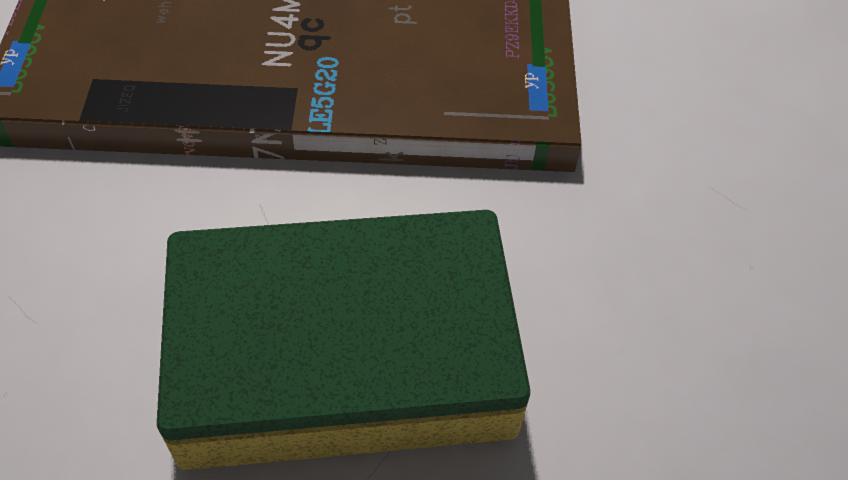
### Need depth of the sponge at (338, 339) from the camera. Roughly is fine. Reply in plain English.
About 24 centimeters from the camera.

### Between the point at (681, 148) and the point at (332, 469), which is nearer the lens? Reply in plain English.
The point at (332, 469) is nearer.

### How much distance separates the camera from the point at (329, 380)? Roughly is fine. Reply in plain English.
It's 23 centimeters away.

